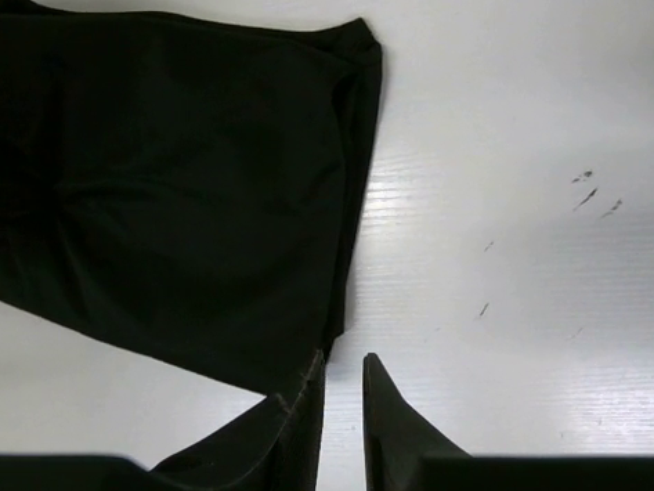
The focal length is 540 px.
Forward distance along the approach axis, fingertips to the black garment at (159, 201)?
16.9cm from the fingertips.
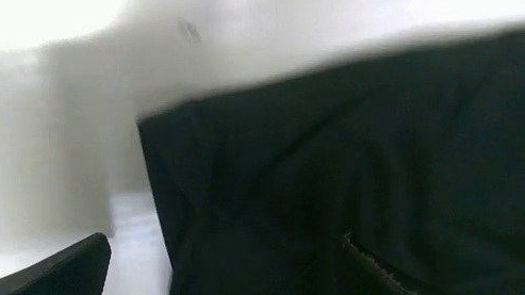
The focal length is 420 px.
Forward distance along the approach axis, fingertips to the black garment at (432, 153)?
3.2cm from the fingertips.
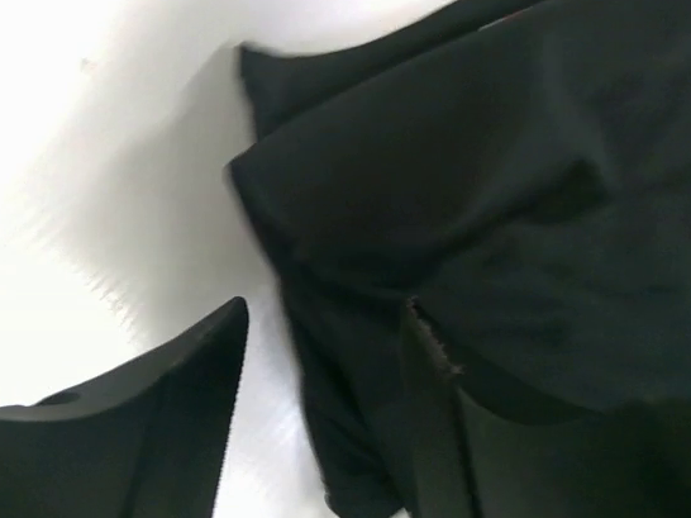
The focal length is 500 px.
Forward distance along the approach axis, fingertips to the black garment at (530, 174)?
5.4cm from the fingertips.
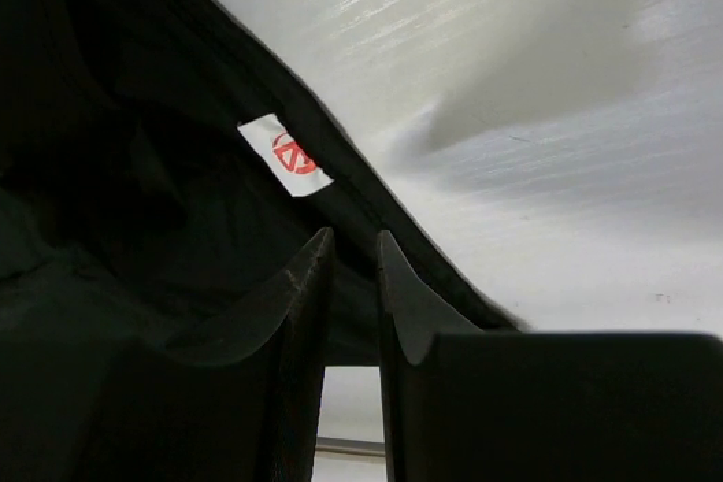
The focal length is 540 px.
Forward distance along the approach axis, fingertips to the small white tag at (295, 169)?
3.4cm from the fingertips.
